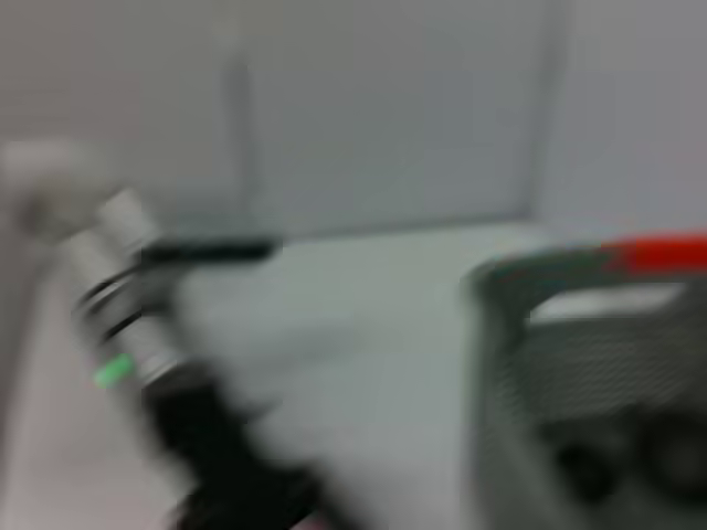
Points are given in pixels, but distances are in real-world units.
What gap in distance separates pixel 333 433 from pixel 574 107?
39.8 centimetres

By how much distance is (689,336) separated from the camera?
20.13 inches

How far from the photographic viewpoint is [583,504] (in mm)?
482

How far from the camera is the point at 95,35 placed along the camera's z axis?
63.6 cm

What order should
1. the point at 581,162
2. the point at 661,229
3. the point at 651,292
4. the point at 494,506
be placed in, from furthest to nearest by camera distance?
the point at 581,162 > the point at 661,229 > the point at 651,292 > the point at 494,506

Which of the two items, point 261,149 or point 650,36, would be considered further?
point 261,149

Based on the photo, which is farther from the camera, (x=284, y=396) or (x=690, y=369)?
(x=284, y=396)

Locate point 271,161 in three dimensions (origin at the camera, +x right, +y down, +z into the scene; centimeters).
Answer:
(-10.1, -12.0, 75.4)

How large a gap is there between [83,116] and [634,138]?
0.53m

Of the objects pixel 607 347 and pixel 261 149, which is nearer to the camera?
pixel 607 347

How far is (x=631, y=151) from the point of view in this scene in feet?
1.99

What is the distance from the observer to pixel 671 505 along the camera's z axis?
0.50 meters

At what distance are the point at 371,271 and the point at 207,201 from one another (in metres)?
0.21

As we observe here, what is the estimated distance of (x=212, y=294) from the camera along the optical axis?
29.25 inches

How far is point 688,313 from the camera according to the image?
0.50 m

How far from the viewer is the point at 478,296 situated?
445mm

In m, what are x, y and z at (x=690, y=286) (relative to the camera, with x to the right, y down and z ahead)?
(0.238, 0.013, 0.486)

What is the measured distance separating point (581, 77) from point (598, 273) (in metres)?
0.27

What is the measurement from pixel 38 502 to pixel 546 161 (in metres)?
0.59

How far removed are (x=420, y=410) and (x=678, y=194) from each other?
285 mm

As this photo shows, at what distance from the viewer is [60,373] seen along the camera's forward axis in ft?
2.08

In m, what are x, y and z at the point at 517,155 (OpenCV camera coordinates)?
(0.191, -0.138, 0.817)

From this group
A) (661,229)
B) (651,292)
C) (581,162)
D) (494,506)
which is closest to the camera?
(494,506)
